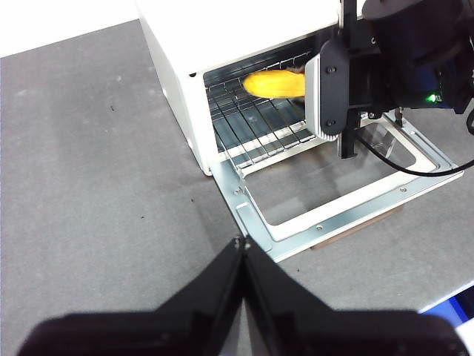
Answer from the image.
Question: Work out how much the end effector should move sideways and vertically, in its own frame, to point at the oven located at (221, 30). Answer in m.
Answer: 0.023 to the left; 0.092 up

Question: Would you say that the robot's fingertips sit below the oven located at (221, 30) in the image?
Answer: yes

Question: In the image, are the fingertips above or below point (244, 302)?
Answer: above

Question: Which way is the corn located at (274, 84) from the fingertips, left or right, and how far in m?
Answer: 0.037 to the right

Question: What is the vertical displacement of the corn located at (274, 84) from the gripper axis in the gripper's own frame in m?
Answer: 0.035 up

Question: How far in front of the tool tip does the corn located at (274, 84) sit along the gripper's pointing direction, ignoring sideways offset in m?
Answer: 0.317

